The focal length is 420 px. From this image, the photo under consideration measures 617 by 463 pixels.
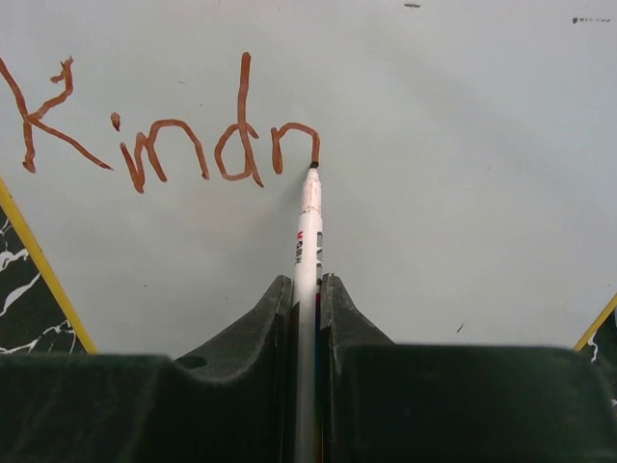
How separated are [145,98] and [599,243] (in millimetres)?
245

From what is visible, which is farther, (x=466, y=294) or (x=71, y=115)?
(x=466, y=294)

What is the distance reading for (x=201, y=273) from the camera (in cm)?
23.1

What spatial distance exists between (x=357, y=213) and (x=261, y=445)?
149 mm

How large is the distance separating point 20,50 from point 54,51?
0.038 ft

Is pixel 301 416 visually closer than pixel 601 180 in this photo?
Yes

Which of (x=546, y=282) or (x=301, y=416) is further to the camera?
(x=546, y=282)

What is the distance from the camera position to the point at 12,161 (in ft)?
0.601

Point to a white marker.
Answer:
(308, 231)

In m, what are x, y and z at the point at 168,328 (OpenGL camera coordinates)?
(-0.085, -0.059, -0.259)

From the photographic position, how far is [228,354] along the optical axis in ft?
0.259

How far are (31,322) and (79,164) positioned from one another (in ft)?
0.662

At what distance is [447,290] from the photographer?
0.248 metres

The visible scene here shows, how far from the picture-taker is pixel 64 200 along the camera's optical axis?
197 mm

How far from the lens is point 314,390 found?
0.103 metres

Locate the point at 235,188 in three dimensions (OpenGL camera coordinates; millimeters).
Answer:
(-33, 20, -196)

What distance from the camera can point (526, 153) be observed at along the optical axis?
0.620 feet

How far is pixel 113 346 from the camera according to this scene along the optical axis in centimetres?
26.4
